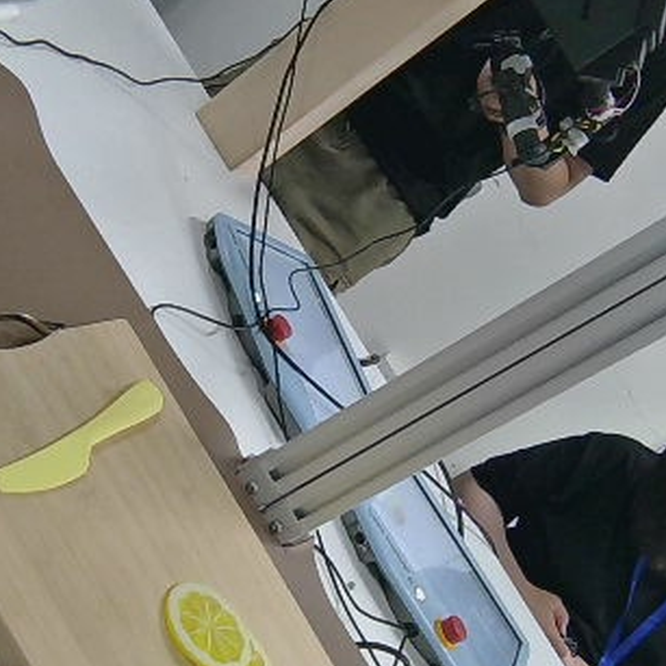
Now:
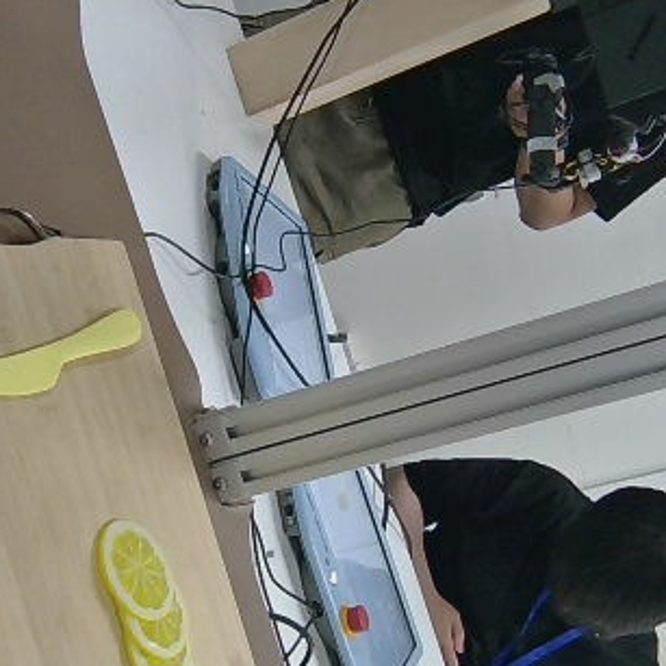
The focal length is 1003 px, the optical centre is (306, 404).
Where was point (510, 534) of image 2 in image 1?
[593, 511]
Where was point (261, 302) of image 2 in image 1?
[283, 344]
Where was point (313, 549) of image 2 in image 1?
[392, 571]
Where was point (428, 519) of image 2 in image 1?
[508, 516]
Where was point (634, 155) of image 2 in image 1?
[614, 109]
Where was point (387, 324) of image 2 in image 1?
[420, 335]
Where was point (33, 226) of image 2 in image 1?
[34, 325]
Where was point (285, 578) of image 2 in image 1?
[370, 605]
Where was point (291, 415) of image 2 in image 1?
[329, 442]
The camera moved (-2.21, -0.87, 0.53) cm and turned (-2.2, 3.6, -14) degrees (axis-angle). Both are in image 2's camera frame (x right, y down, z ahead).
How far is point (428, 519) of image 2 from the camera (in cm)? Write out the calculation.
Match in image 1: (508, 516)
Lens distortion: small
With the camera's turn undone = (508, 516) rotated by (2.2, -3.6, 14) degrees = (415, 514)
Disparity in x = 415 - 428 = -13 px
Pixels from centre = 415 - 306 = 109 px
Depth = (focal length * move right - pixels from centre * move ahead) / disparity = (1003 * (-2.21) - 109 * 0.53) / (-13) = (-2216.63 - 57.77) / (-13) = -2274.4 / (-13) = 175.0 cm
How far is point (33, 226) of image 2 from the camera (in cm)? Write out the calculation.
Match in image 1: (34, 325)
Lens distortion: small
With the camera's turn undone = (34, 325) rotated by (2.2, -3.6, 14) degrees = (-3, 212)
Disparity in x = -3 - 33 = -36 px
Pixels from centre = -3 - 306 = -309 px
Depth = (focal length * move right - pixels from centre * move ahead) / disparity = (1003 * (-2.21) - (-309) * 0.53) / (-36) = (-2216.63 - (-163.77)) / (-36) = -2052.86 / (-36) = 57.0 cm
